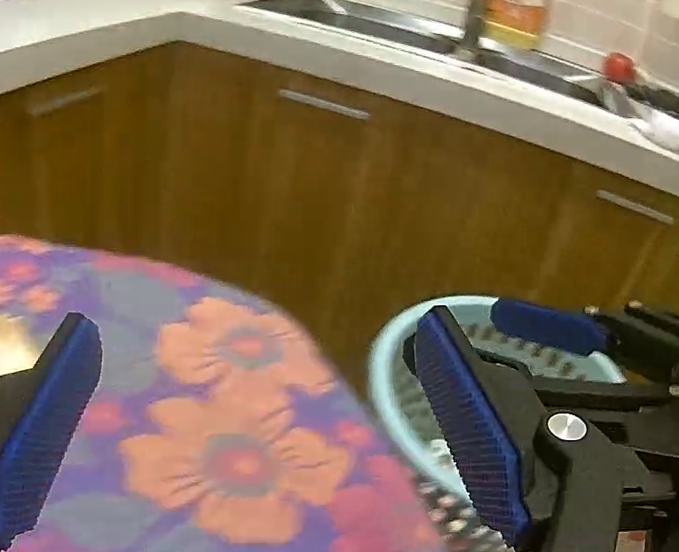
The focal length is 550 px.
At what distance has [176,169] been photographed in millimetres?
926

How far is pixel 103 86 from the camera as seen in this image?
67.6 centimetres

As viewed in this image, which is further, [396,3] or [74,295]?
[396,3]

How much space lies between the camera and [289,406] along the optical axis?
33.8 centimetres

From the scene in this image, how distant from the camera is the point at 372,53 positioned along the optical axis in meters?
0.73

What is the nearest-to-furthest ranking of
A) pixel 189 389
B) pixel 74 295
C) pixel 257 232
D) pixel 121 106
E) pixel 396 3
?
pixel 189 389 → pixel 74 295 → pixel 121 106 → pixel 257 232 → pixel 396 3

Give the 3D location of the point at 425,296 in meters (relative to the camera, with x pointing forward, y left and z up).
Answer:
(0.910, -0.144, -0.037)

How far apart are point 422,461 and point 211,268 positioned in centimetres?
71.9

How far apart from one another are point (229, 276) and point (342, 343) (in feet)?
0.81

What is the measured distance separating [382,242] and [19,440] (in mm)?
820

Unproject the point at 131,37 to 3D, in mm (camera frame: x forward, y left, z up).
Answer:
(675, 290, 332)

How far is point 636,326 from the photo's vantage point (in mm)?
203

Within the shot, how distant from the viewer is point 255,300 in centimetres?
42.3

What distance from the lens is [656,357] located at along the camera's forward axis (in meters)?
0.19

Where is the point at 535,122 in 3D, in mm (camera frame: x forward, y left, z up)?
(698, -275, 199)

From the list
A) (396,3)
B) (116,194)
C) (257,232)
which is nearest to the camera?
(116,194)

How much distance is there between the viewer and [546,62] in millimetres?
1036

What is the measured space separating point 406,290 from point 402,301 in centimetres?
2.4

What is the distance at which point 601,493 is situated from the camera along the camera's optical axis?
0.07m

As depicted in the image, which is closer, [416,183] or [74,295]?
[74,295]

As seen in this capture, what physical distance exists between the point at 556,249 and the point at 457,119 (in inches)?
10.04

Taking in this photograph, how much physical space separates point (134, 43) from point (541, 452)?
30.34 inches
